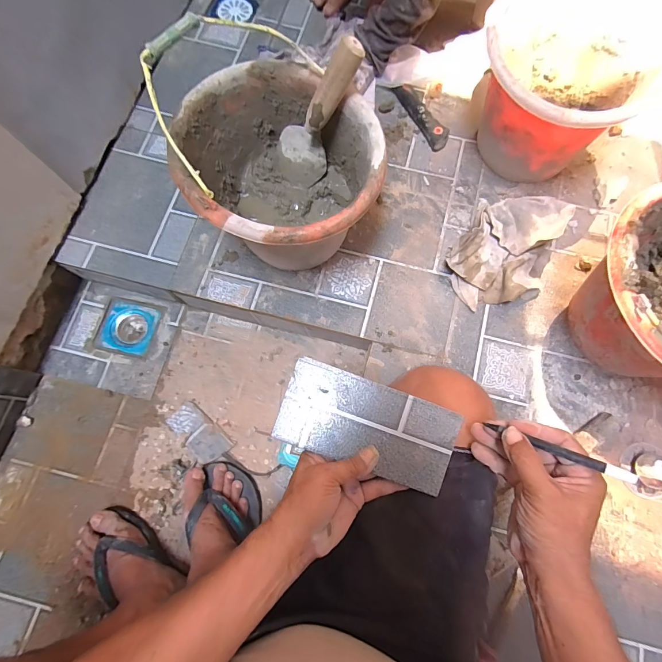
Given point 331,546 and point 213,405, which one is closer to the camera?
point 331,546

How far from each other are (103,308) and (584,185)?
0.984m

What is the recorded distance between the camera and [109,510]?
60.7 cm

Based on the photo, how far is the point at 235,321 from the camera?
730mm

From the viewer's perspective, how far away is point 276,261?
2.066 ft

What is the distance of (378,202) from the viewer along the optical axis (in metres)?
0.693

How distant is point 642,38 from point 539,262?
0.374 meters

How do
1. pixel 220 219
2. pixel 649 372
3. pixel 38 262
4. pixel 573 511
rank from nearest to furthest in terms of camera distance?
pixel 573 511
pixel 220 219
pixel 649 372
pixel 38 262

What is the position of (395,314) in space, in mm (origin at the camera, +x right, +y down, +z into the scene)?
(117, -26, 618)

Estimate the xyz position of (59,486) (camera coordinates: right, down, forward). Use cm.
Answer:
(-47.4, 27.7, 64.4)

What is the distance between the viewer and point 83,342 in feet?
2.405

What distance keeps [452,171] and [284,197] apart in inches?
13.20

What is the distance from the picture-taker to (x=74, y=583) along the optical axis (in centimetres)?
59.7

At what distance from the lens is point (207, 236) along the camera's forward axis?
27.13 inches

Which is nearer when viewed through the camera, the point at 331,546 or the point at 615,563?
the point at 331,546

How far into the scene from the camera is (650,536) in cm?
48.4

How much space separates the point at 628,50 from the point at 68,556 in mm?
1264

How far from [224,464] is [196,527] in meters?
0.105

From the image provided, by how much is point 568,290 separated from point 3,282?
0.958m

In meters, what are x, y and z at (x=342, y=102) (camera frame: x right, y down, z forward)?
(0.020, -0.324, 0.529)

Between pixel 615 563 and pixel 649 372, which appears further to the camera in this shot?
pixel 649 372

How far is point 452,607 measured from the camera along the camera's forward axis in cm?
34.7

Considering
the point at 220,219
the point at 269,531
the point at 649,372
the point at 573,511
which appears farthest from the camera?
the point at 649,372
